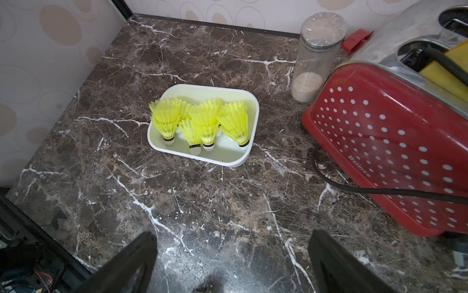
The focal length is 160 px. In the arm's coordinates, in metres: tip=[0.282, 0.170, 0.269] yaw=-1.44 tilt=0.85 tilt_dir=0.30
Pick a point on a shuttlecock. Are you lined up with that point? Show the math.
Shuttlecock: at (164, 109)
Spot straight below the gripper: (258, 222)
Offset right in the image ≈ -0.200 m
Offset up in the image ≈ 0.222 m
Image right, in the arm's axes = (cos(yaw), sin(yaw)) = (cos(-1.44), sin(-1.44)) = (0.130, -0.991)
Image up, in the arm's axes = (-sin(yaw), cos(yaw)) = (0.991, 0.130)
Move = offset right × image right + offset up × image up = -0.200 × (0.130, -0.991) + 0.222 × (0.991, 0.130) = (0.194, 0.227) m
Target = tip + move = (0.282, 0.170) + (0.194, 0.227) = (0.476, 0.397) m
Distance to move = √(0.194² + 0.227²) = 0.299 m
Lined up (within 0.02 m)? 0.299 ≥ 0.02, so no
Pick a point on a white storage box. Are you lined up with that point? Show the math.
White storage box: at (228, 155)
Spot straight below the gripper: (258, 222)
Offset right in the image ≈ -0.064 m
Offset up in the image ≈ 0.134 m
Image right, in the arm's axes = (cos(yaw), sin(yaw)) = (cos(-1.44), sin(-1.44)) = (0.130, -0.991)
Image up, in the arm's axes = (-sin(yaw), cos(yaw)) = (0.991, 0.130)
Move = offset right × image right + offset up × image up = -0.064 × (0.130, -0.991) + 0.134 × (0.991, 0.130) = (0.124, 0.081) m
Target = tip + move = (0.282, 0.170) + (0.124, 0.081) = (0.406, 0.251) m
Distance to move = √(0.124² + 0.081²) = 0.148 m
Lined up (within 0.02 m)? 0.148 ≥ 0.02, so no
